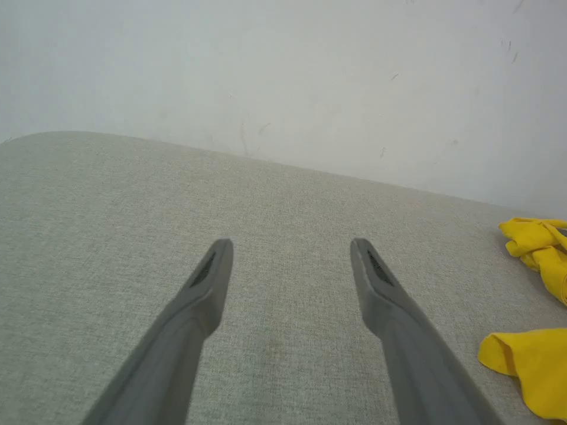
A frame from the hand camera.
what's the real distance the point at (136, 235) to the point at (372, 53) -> 16.5 inches.
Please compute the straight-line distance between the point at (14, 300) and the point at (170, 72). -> 16.4 inches.
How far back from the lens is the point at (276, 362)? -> 6.5 inches.
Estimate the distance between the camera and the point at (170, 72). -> 19.0 inches.
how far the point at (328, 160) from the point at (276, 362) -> 17.3 inches.
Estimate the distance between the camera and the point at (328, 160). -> 21.9 inches.
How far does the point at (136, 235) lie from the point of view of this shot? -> 9.2 inches.
